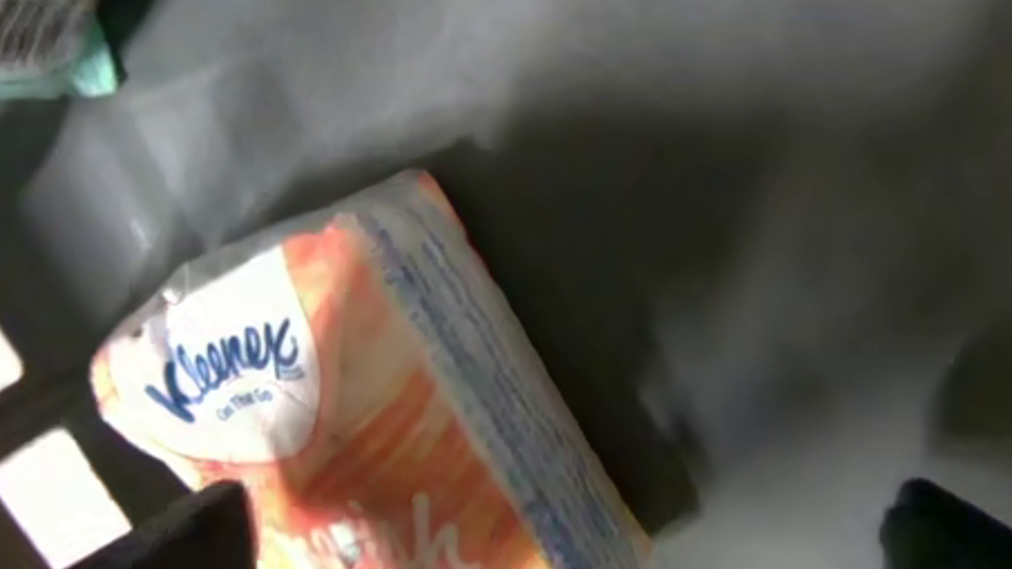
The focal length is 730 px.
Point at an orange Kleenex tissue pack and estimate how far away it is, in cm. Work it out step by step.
Location: (360, 467)
Endpoints: (257, 549), (548, 378)
Apparent size = √((548 − 257)² + (549 − 378)²) = 338 px
Physical size ≈ 4.7 cm
Depth = focal length × physical size ÷ apparent size = 730 × 4.7 ÷ 338 = 10.2 cm
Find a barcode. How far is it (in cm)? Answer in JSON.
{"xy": [21, 32], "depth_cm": 8.7}
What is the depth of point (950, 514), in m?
0.08
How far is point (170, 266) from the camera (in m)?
0.12
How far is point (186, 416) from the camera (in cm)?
9.7
